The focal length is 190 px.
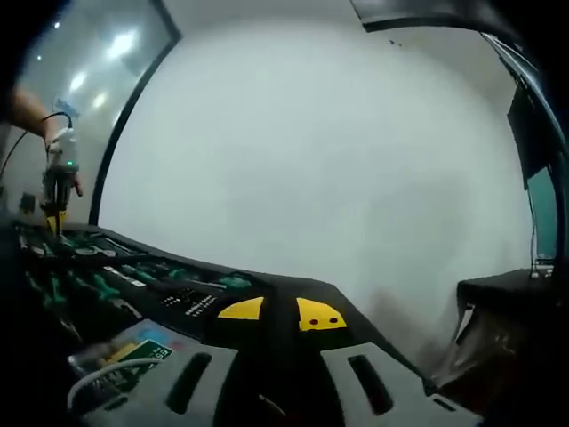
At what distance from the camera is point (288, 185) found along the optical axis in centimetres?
65.2

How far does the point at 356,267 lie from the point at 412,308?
0.347m

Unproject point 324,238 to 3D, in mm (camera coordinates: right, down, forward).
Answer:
(143, 89, 623)

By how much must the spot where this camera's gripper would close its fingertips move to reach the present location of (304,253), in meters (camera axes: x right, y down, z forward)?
(0.062, 0.084, 0.494)

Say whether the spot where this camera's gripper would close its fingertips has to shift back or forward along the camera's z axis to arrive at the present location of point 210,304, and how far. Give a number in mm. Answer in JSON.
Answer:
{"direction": "forward", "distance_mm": 86}

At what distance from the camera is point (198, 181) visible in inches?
26.53

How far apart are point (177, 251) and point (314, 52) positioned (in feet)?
3.862

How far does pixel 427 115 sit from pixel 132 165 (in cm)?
153.6

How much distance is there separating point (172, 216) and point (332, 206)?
2.029 ft

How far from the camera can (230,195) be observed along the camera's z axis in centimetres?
66.0

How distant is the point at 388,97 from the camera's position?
0.677 metres

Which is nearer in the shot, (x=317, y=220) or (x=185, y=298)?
(x=185, y=298)

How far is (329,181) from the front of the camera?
2.114 ft

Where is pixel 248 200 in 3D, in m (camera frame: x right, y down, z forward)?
(-0.121, -0.043, 0.654)

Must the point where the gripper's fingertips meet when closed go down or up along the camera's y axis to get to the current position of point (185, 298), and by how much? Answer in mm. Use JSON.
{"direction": "down", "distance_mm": 61}

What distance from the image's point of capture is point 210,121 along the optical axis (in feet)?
2.314

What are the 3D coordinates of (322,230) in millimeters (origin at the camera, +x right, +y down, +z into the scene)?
(134, 62, 627)

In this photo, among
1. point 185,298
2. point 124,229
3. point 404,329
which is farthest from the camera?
point 124,229

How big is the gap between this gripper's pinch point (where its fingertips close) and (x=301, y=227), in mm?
508

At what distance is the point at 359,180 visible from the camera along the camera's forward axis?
0.638 m

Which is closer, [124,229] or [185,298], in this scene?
[185,298]

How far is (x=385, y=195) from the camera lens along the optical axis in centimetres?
62.6

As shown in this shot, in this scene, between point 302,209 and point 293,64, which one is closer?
point 302,209

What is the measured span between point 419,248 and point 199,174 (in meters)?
0.919

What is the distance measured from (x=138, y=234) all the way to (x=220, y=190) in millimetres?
462

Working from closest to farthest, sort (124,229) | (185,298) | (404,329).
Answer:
(185,298) → (404,329) → (124,229)

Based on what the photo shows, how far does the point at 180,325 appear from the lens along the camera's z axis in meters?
0.141
